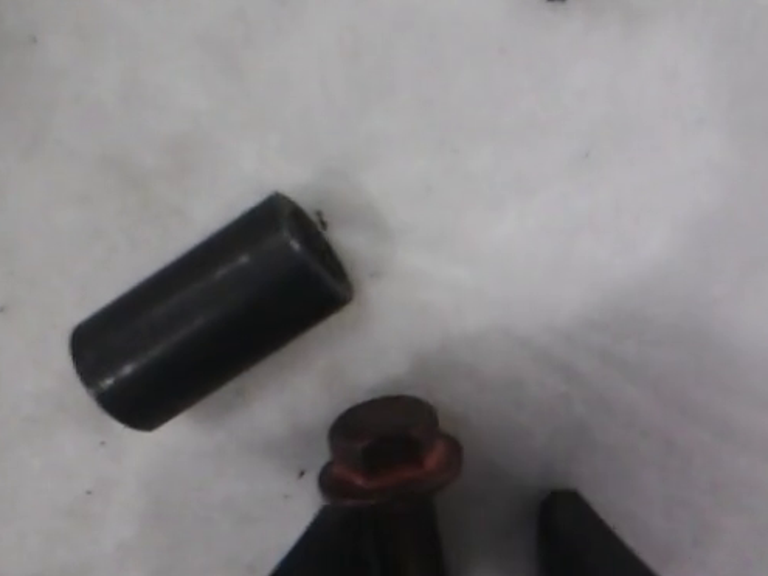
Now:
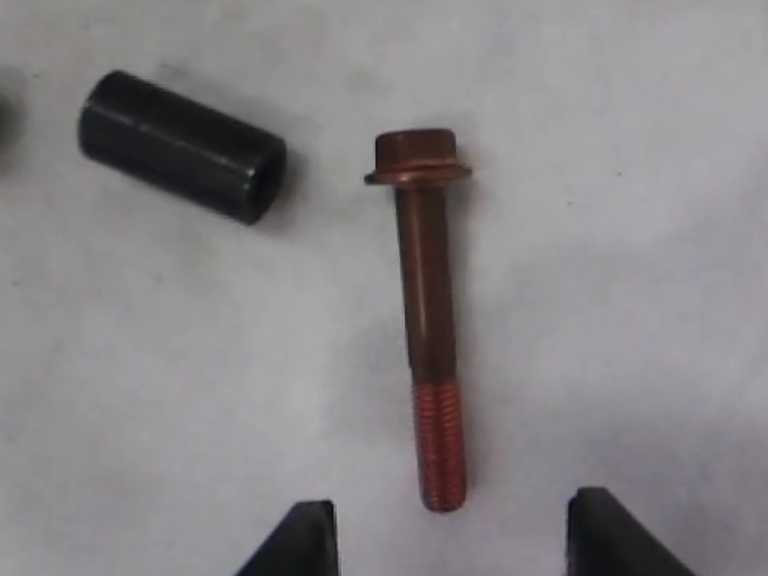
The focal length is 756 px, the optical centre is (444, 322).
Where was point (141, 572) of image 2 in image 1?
out of view
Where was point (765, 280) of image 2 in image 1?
out of view
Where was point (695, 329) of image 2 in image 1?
out of view
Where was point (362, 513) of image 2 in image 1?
out of view
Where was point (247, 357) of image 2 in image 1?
out of view
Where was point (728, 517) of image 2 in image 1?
out of view
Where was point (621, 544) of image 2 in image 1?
on the gripper
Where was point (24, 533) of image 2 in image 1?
out of view
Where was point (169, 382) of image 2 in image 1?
out of view
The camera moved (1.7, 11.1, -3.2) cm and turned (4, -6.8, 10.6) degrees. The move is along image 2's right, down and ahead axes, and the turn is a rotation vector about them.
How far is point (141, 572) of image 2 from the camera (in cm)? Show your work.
Match in image 1: out of view, so can't triangulate
Depth ≈ 16.8 cm
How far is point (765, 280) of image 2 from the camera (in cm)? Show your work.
Match in image 1: out of view, so can't triangulate
Depth ≈ 15.3 cm
